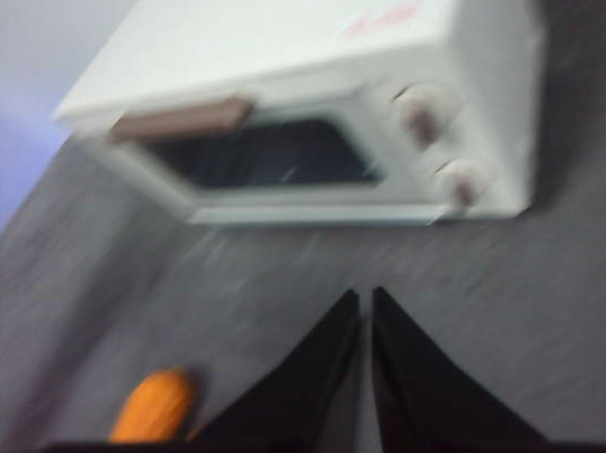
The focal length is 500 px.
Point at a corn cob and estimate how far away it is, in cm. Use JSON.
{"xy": [154, 406], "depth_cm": 41.7}
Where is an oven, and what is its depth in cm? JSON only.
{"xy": [322, 96], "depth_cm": 31.9}
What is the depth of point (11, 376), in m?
0.576
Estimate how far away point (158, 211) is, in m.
0.638
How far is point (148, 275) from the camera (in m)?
0.572
